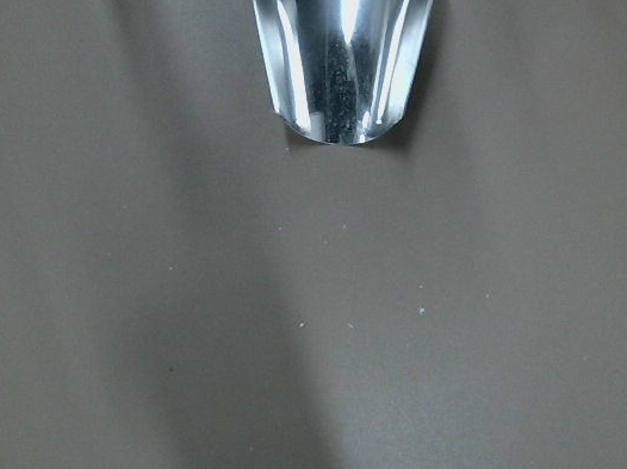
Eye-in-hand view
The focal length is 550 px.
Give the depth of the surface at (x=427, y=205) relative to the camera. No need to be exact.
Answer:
0.31 m
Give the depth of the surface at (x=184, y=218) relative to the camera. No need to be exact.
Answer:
0.32 m
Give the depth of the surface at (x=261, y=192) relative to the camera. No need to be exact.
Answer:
0.32 m
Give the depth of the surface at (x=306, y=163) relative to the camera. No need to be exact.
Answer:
0.31 m
